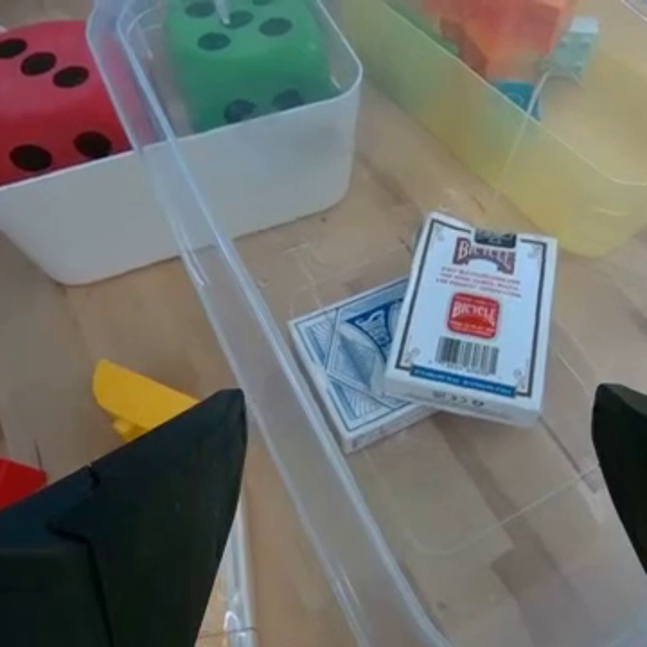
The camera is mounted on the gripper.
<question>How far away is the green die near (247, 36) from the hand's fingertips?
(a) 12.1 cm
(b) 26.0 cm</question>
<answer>(b)</answer>
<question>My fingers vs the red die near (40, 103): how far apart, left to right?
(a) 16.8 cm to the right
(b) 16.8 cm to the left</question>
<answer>(b)</answer>
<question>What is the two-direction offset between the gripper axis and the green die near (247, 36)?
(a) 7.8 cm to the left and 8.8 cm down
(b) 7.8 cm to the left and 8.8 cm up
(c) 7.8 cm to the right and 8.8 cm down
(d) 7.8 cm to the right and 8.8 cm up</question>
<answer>(b)</answer>
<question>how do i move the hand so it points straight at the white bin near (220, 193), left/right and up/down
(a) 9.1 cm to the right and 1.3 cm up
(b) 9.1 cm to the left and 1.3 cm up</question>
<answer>(b)</answer>
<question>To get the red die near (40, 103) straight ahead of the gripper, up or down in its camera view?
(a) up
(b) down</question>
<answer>(a)</answer>
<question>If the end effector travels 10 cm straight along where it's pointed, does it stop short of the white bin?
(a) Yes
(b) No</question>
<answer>(a)</answer>
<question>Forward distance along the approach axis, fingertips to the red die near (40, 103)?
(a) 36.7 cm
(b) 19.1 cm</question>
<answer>(b)</answer>
